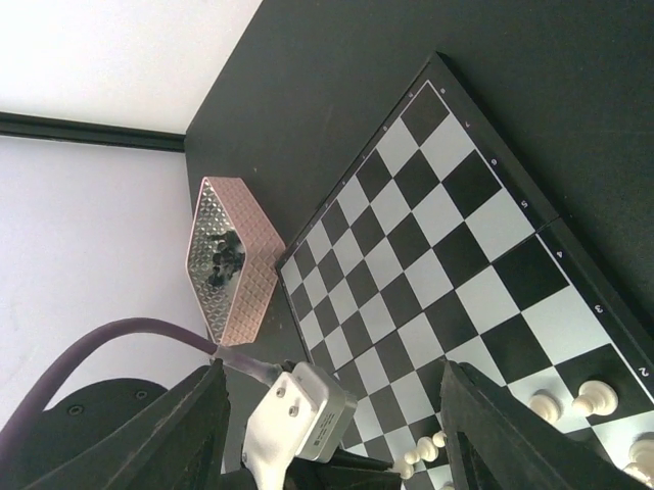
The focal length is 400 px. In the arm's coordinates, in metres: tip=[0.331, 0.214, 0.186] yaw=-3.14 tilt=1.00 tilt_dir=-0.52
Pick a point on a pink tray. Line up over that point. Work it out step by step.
Pink tray: pixel (250, 307)
Where the gripper would land: (604, 310)
Error right in the picture ≈ -0.377 m
Error up in the picture ≈ -0.050 m
Picture right, in the arm's axes = (cos(yaw), sin(yaw)) = (cos(-3.14), sin(-3.14)) = (-1.000, -0.002)
Picture up, in the arm's axes = (-sin(yaw), cos(yaw)) = (0.002, -1.000)
Move = error right × picture right + error up × picture up = -0.377 × (-1.000, -0.002) + (-0.050) × (0.002, -1.000) = (0.377, 0.051) m
Target = tip + move = (0.331, 0.214) + (0.377, 0.051) = (0.708, 0.265) m
Length of the move = √(0.377² + 0.051²) = 0.380 m
Lined up before the move (within 0.02 m)? 0.380 ≥ 0.02, so no
